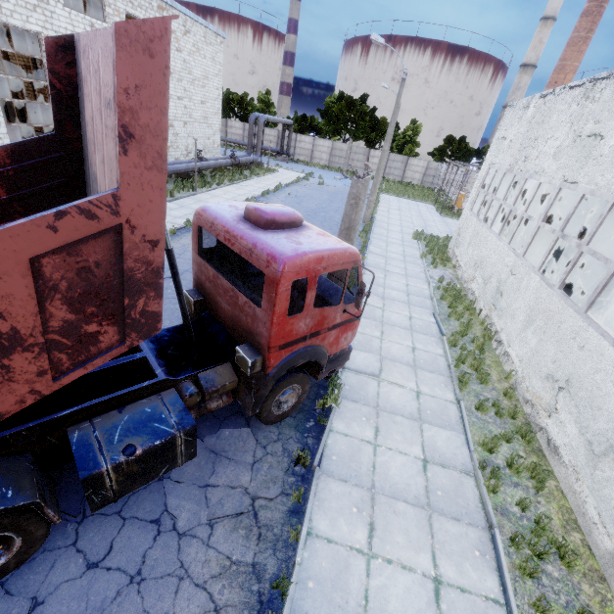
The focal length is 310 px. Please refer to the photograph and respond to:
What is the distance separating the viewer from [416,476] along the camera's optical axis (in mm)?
6010

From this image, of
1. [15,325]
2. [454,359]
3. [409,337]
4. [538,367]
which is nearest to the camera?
[15,325]

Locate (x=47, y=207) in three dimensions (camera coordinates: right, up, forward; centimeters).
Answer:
(-382, 148, 460)

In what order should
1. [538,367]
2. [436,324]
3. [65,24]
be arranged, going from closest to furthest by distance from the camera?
[538,367] → [436,324] → [65,24]

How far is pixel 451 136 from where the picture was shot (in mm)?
46324

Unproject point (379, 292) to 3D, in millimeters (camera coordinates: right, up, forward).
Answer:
(2965, 616, 12822)

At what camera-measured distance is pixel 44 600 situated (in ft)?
12.3

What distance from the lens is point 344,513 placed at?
5.20 m

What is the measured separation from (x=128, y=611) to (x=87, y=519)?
1378 millimetres

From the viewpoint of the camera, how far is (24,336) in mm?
2547

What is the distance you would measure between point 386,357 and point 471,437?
9.34ft

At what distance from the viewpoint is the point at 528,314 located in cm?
914

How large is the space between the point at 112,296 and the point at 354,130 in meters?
51.5

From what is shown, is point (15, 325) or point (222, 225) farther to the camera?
point (222, 225)

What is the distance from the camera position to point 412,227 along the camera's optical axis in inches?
935

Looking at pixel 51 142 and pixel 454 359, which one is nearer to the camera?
pixel 51 142

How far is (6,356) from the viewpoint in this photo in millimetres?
2532

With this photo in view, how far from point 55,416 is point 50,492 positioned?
3.22 feet

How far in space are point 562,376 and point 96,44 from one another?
9.96 meters

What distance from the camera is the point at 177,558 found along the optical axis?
14.2ft

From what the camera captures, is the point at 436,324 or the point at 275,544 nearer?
the point at 275,544

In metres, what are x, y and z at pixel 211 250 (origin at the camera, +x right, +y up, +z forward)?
(-2.05, 1.22, 6.67)

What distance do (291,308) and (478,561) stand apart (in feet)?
16.3
